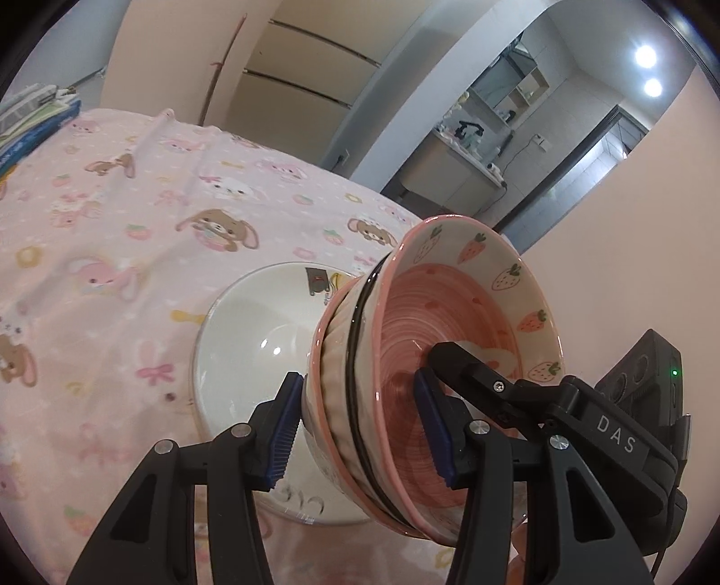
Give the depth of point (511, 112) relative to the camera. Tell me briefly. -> In this image, the depth of point (511, 112) is roughly 1.522 m.
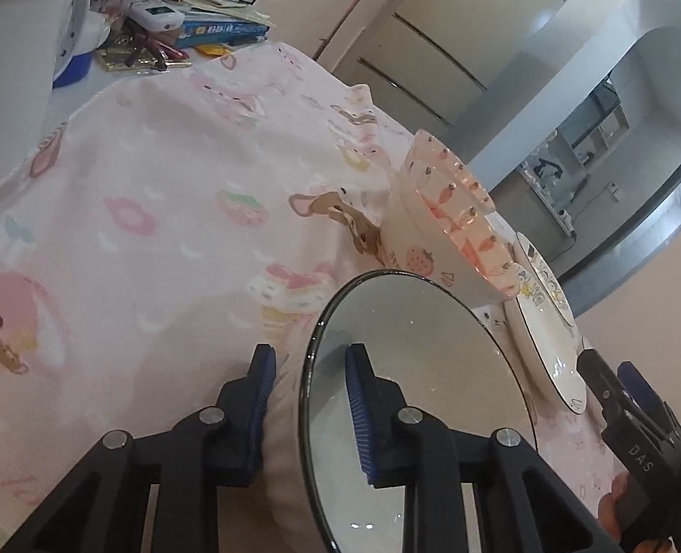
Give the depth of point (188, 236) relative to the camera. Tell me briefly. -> In this image, the depth of point (188, 236) is roughly 0.136 m.
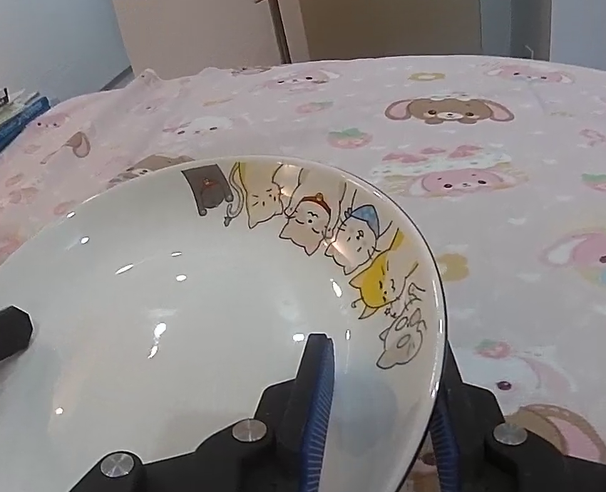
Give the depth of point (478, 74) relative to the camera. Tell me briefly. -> In this image, the depth of point (478, 74) is roughly 0.379 m.
